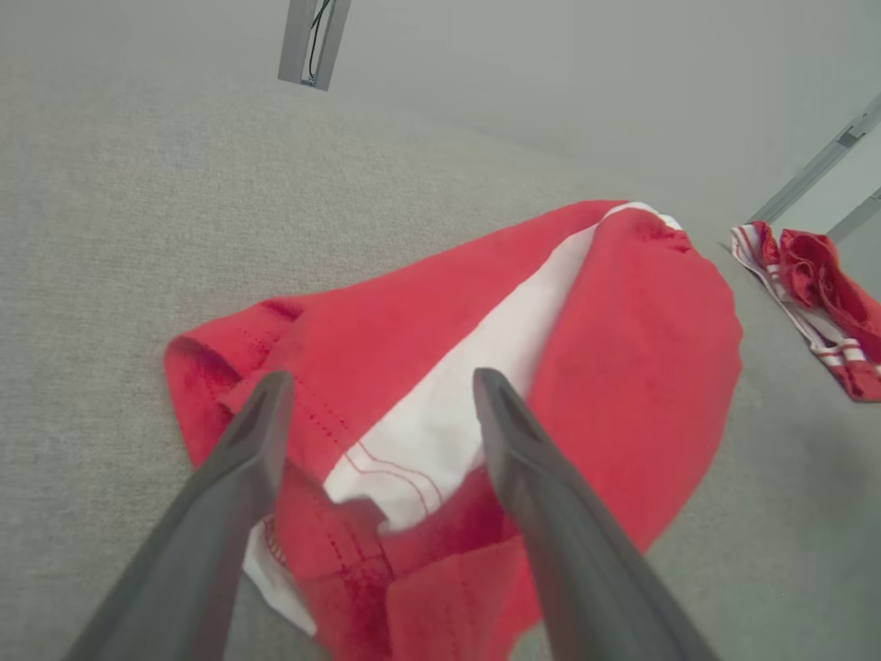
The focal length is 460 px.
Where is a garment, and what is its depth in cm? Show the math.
Location: (875, 356)
Edge pixels: (810, 344), (869, 294)
Size in pixels = √((869 − 810)² + (344 − 294)²) = 77 px
True size ≈ 6.0 cm
Distance from the camera = focal length × true size / size in pixels = 460 × 6.0 / 77 = 35.8 cm
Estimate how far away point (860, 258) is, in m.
0.830
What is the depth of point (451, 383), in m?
0.136
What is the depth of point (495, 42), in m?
0.638
